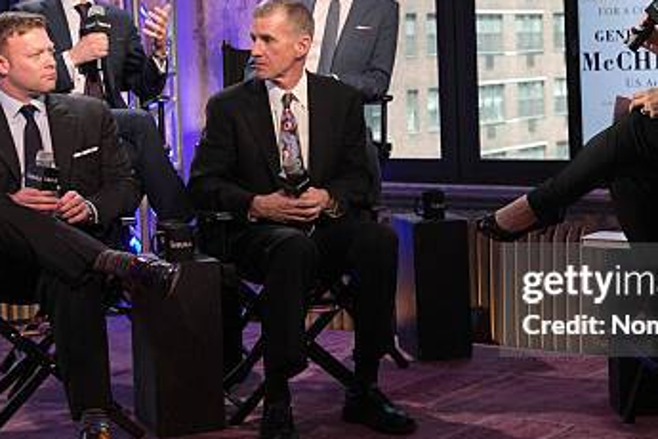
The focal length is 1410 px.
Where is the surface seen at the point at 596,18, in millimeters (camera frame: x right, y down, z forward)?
(1003, -756, 5228)

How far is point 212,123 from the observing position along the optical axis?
13.8ft

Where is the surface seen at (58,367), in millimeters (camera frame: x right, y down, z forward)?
(-758, 413, 4000)

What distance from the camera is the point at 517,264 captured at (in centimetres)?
552

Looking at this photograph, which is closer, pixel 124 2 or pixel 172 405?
pixel 172 405

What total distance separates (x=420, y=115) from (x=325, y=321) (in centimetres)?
220

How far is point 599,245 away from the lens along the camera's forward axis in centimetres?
446

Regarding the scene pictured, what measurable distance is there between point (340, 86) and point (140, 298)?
34.7 inches

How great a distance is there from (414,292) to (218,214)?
1.20m

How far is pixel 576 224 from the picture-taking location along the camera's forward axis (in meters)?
5.44

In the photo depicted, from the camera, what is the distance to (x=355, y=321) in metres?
4.17

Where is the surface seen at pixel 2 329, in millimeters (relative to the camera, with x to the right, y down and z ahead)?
(-909, 305, 3986)

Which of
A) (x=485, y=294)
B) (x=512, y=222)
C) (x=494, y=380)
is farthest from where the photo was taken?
(x=485, y=294)

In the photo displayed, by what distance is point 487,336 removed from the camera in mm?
5481

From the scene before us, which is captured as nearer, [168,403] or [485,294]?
[168,403]

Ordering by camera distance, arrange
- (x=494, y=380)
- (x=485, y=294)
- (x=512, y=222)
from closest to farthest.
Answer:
(x=512, y=222), (x=494, y=380), (x=485, y=294)

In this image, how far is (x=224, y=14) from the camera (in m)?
6.59

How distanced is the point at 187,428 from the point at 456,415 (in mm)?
811

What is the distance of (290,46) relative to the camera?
13.7 ft

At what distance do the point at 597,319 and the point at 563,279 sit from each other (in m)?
0.28

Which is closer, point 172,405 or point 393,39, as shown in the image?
point 172,405

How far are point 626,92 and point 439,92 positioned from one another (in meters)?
1.13

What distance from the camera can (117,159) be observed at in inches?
167
